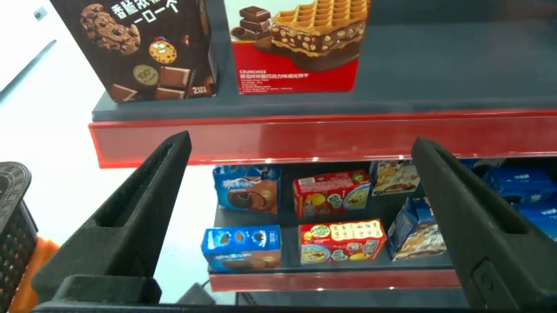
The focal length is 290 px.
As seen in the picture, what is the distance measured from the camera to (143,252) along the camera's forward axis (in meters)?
0.08

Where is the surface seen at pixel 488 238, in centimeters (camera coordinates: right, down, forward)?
(5.8, 2.2, 7.9)

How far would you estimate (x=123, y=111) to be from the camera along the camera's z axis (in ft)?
0.81

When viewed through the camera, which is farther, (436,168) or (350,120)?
(350,120)

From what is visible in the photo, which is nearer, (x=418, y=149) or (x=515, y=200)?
(x=418, y=149)

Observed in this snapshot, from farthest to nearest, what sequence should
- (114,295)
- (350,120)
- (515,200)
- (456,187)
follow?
1. (515,200)
2. (350,120)
3. (456,187)
4. (114,295)

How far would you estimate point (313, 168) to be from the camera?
57.6cm

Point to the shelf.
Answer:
(348, 135)

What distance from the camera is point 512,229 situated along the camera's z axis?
81 millimetres

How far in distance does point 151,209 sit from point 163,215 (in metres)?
0.01

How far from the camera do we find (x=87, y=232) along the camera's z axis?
75mm

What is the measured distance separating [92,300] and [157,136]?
0.21 metres

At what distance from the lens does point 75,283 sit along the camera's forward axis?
2.45 inches

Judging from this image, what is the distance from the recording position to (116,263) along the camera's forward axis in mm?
70

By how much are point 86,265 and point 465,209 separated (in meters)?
0.11

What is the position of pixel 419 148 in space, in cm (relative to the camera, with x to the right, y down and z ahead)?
(6.0, -0.5, 12.1)

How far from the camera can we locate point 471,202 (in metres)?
0.09
